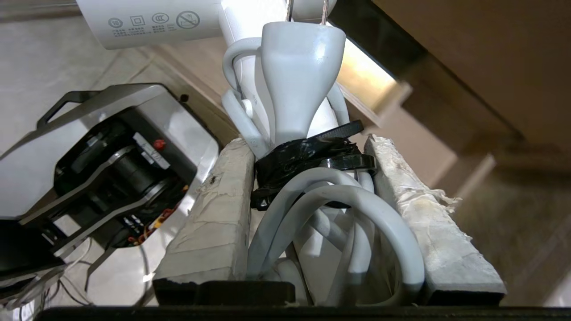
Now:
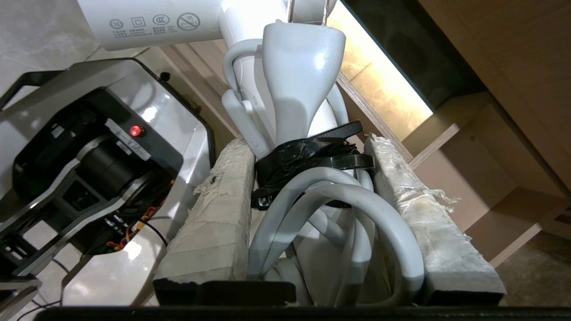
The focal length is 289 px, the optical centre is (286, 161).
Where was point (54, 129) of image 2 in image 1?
[89, 140]
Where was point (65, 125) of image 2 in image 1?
[98, 136]
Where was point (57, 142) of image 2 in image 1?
[91, 150]
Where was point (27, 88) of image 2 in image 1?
[70, 105]
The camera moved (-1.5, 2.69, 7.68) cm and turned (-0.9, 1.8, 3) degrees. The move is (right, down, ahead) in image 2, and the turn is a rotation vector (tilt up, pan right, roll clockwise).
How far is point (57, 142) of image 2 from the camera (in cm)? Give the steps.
Match in image 1: (91, 150)
Lens distortion: small
With the camera's turn undone = (91, 150) rotated by (0.9, -1.8, -3) degrees = (77, 156)
Parallax in x = 77 − 57 = 20 px
Pixels from centre = 77 − 286 = -209 px
Depth = (focal length × move right − pixels from centre × move ahead) / parallax = (289 × (-1.5) − (-209) × 7.68) / 20 = (-433.5 − (-1605.12)) / 20 = 1171.62 / 20 = 58.6 cm
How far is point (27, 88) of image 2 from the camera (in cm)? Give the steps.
Match in image 1: (70, 105)
Lens distortion: small
With the camera's turn undone = (70, 105) rotated by (0.9, -1.8, -3) degrees = (52, 111)
Parallax in x = 52 − 27 = 25 px
Pixels from centre = 52 − 286 = -234 px
Depth = (focal length × move right − pixels from centre × move ahead) / parallax = (289 × (-1.5) − (-234) × 7.68) / 25 = (-433.5 − (-1797.12)) / 25 = 1363.62 / 25 = 54.5 cm
